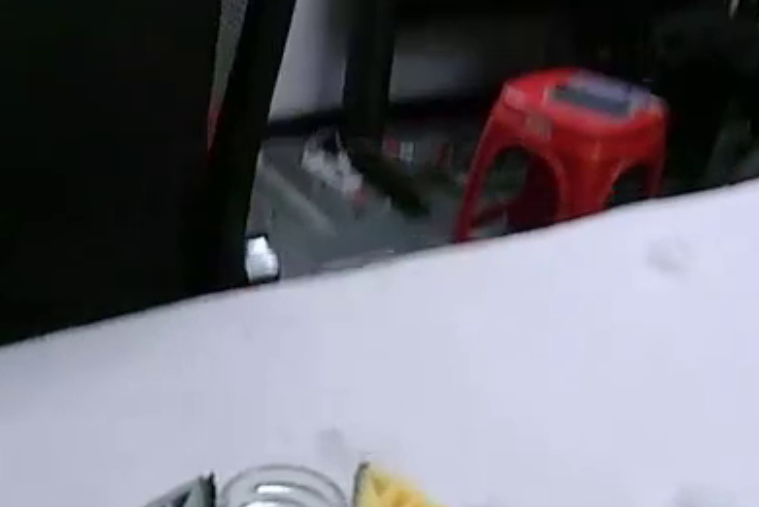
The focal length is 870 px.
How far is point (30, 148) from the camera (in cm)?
50.5
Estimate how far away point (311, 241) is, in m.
1.818
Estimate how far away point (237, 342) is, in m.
0.413
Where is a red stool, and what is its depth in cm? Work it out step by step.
Pixel: (587, 127)
Opposite edges: (474, 161), (664, 125)
Size in pixels = √((664 - 474)² + (161 - 125)²) = 193 px
Actual size ≈ 32.6 cm
Depth = focal length × actual size / size in pixels = 870 × 32.6 / 193 = 147.0 cm
